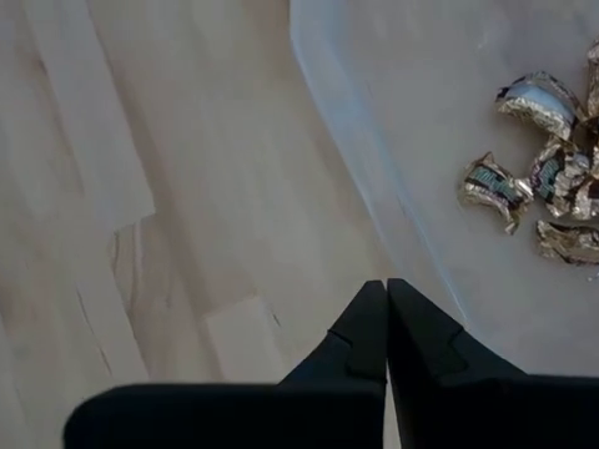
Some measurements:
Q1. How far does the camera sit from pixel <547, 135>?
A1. 0.238 metres.

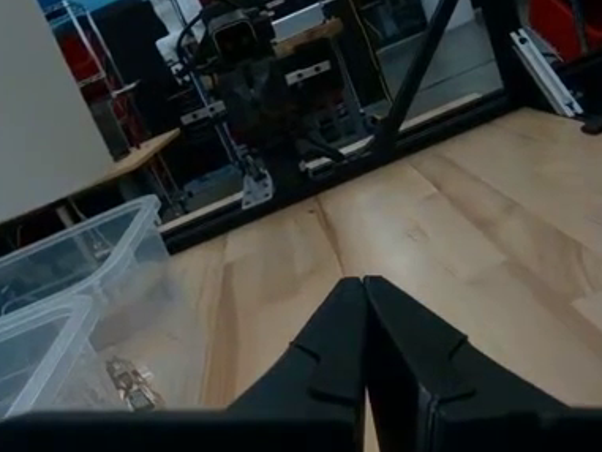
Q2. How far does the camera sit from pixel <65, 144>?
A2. 0.538 metres.

